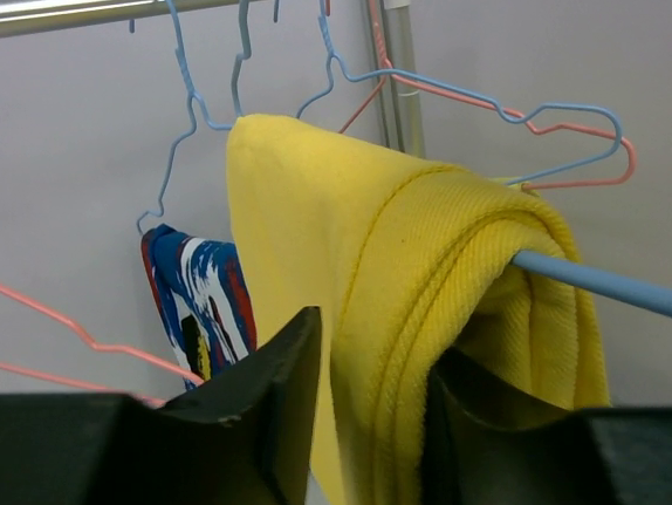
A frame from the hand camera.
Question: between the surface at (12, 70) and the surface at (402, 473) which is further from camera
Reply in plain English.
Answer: When the surface at (12, 70) and the surface at (402, 473) are compared by camera distance, the farther is the surface at (12, 70).

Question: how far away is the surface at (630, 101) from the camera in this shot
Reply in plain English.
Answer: The camera is separated from the surface at (630, 101) by 42.4 centimeters.

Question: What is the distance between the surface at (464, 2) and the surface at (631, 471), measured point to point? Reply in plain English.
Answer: A straight line from the surface at (464, 2) to the surface at (631, 471) would be 60.2 centimeters long.

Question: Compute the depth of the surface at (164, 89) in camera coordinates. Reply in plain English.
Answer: Relative to the camera, the surface at (164, 89) sits at a depth of 53.9 centimeters.

